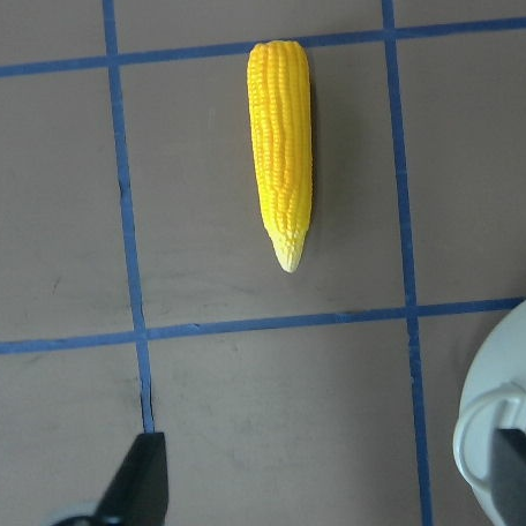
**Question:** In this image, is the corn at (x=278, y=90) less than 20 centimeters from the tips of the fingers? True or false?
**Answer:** False

